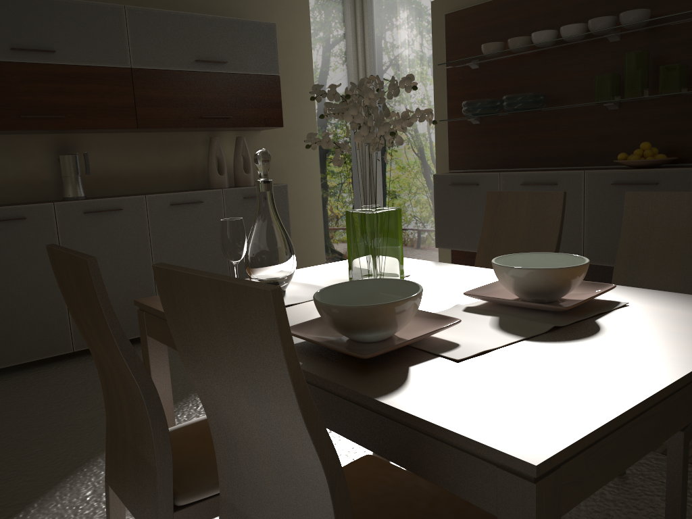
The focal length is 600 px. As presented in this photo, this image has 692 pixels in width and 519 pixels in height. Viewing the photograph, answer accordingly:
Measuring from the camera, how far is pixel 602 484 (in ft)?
2.84

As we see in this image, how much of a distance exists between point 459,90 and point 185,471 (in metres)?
3.94

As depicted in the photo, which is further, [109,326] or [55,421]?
[55,421]

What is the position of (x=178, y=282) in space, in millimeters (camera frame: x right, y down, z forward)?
(-271, 37, 967)

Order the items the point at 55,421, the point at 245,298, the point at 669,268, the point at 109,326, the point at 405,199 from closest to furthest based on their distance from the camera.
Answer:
the point at 245,298
the point at 109,326
the point at 669,268
the point at 55,421
the point at 405,199

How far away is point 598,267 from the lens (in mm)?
3981

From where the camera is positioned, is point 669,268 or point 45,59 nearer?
point 669,268

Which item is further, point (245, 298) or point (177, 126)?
point (177, 126)

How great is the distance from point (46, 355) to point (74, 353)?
0.83 feet

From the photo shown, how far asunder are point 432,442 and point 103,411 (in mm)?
2551

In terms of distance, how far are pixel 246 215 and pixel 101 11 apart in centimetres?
166

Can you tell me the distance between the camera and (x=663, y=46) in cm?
347

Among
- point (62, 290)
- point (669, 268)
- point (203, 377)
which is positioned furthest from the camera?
point (669, 268)

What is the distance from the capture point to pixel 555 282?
4.59 ft

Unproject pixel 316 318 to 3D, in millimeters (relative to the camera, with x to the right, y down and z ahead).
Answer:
(-67, 135, 1364)

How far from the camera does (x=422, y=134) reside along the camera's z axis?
5250mm

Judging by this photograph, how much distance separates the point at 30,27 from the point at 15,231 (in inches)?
47.8

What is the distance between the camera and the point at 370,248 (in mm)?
1561

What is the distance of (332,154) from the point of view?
5.60m

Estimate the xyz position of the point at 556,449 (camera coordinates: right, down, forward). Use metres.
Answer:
(0.27, 0.25, 0.78)

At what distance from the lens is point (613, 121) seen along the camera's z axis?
3.76m

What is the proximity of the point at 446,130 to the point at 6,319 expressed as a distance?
344 centimetres

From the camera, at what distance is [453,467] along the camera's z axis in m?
0.86
